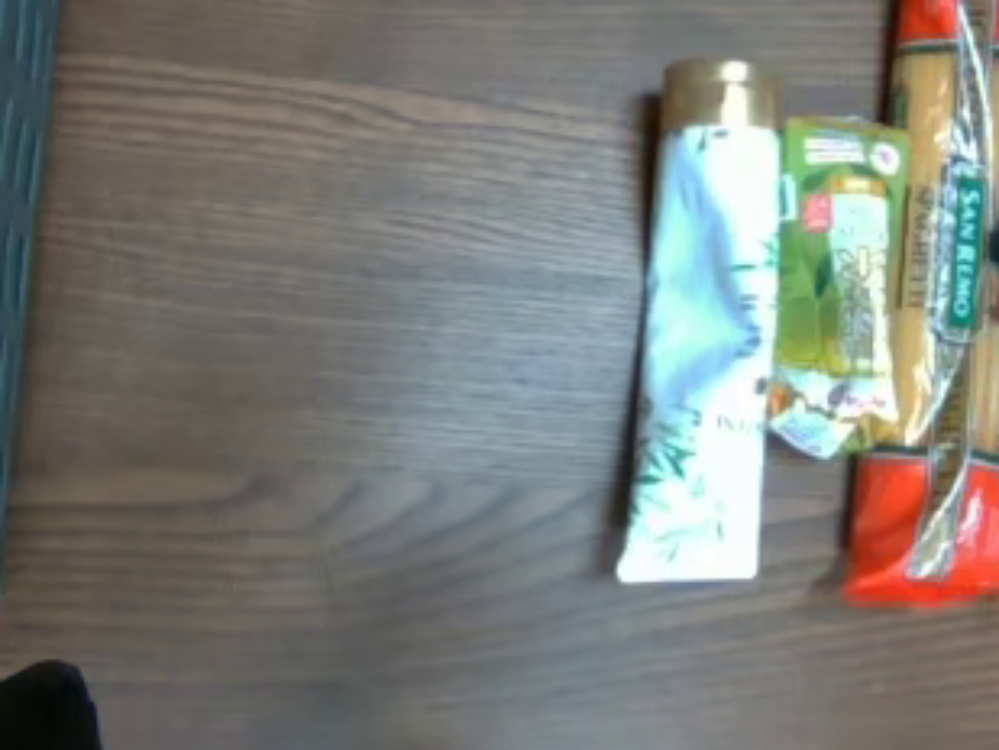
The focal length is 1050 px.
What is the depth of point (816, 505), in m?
0.47
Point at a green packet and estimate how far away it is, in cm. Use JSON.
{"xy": [845, 156], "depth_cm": 43.2}
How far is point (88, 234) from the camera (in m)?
0.41
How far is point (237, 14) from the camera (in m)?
0.43
